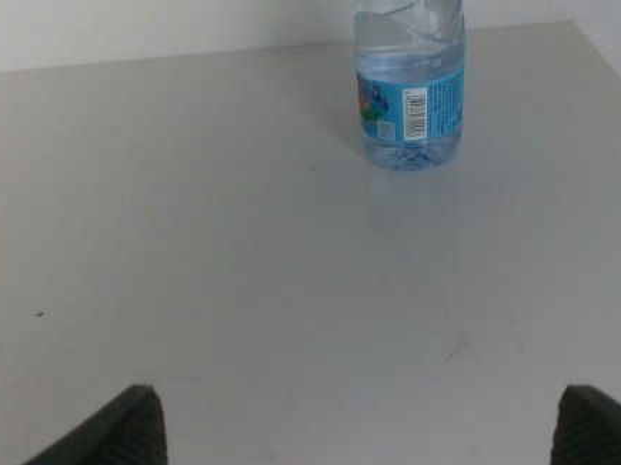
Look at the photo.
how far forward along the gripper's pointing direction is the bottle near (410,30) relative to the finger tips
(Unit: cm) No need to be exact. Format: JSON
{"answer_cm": 28}
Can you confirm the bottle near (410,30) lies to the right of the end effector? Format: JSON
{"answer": true}
